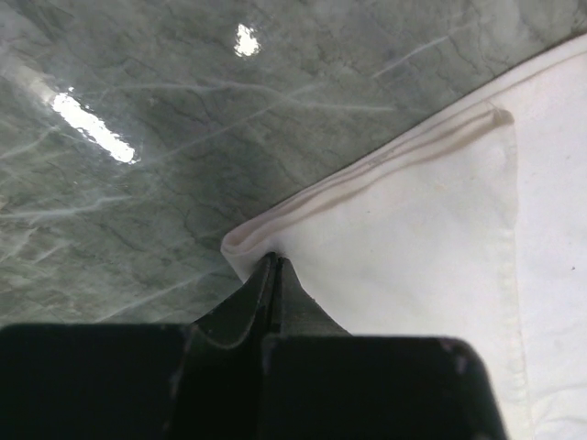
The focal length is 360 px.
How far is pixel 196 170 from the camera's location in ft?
0.422

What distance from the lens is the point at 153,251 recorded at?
138 millimetres

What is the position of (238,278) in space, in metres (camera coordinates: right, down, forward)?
(-0.023, 0.024, 0.153)

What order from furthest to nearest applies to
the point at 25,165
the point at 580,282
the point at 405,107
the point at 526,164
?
the point at 580,282
the point at 526,164
the point at 405,107
the point at 25,165

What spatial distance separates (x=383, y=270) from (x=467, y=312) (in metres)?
0.068

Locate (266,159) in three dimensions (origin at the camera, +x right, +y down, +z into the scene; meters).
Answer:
(-0.010, -0.023, 0.133)

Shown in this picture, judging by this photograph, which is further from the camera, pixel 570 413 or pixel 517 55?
pixel 570 413

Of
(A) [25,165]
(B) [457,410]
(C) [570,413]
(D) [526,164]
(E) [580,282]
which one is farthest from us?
(C) [570,413]

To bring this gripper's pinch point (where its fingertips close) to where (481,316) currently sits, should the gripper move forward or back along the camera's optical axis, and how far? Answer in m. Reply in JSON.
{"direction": "forward", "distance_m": 0.054}

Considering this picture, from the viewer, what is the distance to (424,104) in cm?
13.9

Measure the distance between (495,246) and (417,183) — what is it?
64 mm

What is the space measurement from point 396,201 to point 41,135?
13.2 cm

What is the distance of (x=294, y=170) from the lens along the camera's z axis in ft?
0.452

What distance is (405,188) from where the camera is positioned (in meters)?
0.152

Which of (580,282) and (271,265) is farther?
(580,282)

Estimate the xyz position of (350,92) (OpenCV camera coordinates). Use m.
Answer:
(0.021, -0.047, 0.130)

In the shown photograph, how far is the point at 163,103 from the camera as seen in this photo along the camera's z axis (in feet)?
0.381

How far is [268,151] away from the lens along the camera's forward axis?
0.132 metres

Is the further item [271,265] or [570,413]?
[570,413]

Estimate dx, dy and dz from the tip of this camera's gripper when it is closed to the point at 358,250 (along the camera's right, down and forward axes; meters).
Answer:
(0.035, -0.005, 0.011)

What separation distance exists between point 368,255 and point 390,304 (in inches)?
1.42

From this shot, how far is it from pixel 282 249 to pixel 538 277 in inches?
6.12

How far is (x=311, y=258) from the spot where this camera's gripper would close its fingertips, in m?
0.015

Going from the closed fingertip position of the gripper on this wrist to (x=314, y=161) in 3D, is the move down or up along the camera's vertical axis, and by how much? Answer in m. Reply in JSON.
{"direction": "up", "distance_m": 0.041}

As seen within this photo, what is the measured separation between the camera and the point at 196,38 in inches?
4.35

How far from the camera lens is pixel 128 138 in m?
0.118

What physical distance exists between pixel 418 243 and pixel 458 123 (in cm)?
5.5
